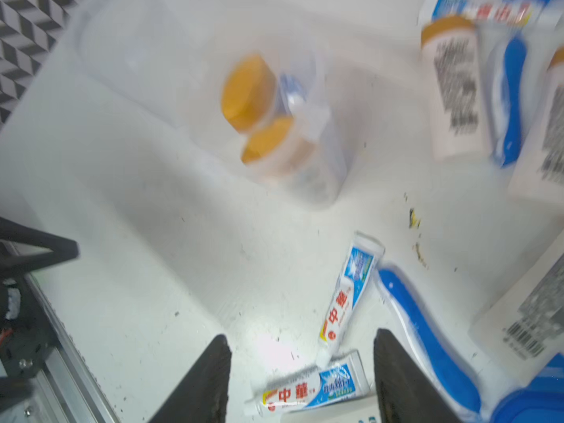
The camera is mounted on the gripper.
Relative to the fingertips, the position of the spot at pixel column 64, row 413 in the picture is lower.
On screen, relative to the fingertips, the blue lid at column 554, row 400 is lower.
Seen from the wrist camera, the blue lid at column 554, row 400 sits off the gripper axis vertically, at 10 cm down.
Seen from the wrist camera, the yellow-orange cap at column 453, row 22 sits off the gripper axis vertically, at 11 cm up.
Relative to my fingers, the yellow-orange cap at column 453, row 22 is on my right.
